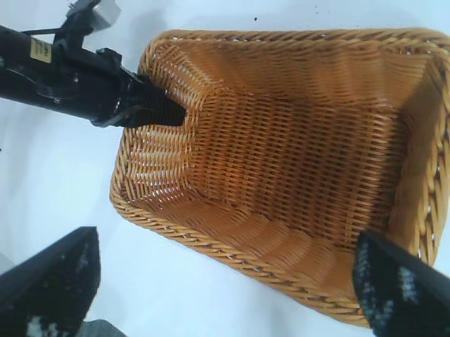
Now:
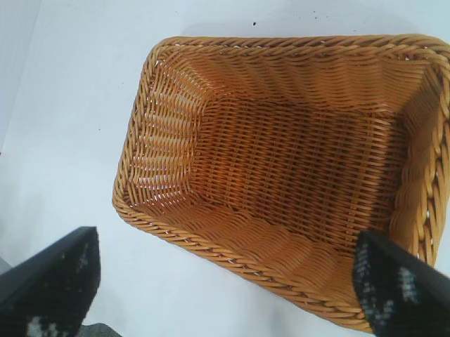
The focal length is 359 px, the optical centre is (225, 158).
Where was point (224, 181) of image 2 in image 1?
[223, 177]
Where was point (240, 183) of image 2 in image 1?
[238, 179]
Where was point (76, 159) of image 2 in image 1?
[72, 155]
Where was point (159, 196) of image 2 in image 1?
[157, 192]
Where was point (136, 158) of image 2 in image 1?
[133, 153]
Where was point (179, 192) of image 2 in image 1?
[177, 187]
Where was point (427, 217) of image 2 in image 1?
[429, 212]
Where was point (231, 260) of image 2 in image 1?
[231, 255]
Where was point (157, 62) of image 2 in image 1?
[155, 55]
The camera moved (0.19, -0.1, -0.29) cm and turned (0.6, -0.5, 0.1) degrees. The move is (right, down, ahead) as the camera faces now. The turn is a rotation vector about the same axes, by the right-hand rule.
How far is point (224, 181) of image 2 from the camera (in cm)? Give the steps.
Same point in image 1: (223, 177)
Lens distortion: small
With the camera's turn undone = (223, 177) rotated by (-0.6, 0.5, -0.1) degrees = (226, 181)
Parallax in x = 226 - 224 = 2 px, too small to triangulate
Depth ≈ 38.3 cm
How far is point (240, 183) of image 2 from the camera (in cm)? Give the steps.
Same point in image 1: (238, 179)
Lens distortion: small
With the camera's turn undone = (238, 179) rotated by (-0.6, 0.5, -0.1) degrees = (241, 183)
Parallax in x = 241 - 240 = 1 px, too small to triangulate
Depth ≈ 37.3 cm
